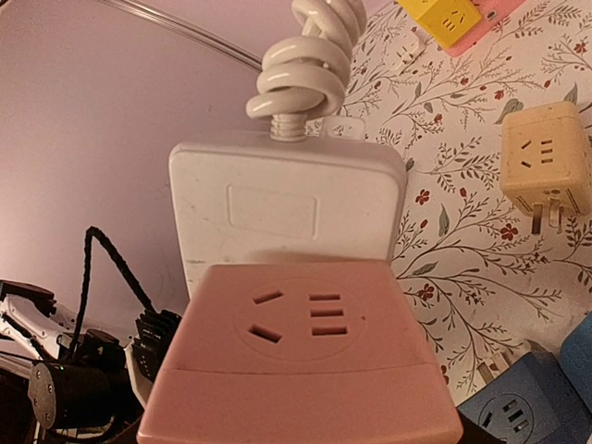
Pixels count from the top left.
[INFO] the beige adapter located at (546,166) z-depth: 139 millimeters
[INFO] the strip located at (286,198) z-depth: 93 millimeters
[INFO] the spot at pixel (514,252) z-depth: 194 millimeters
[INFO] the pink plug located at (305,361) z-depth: 58 millimeters
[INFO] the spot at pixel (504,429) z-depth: 108 millimeters
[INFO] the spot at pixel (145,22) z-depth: 719 millimeters
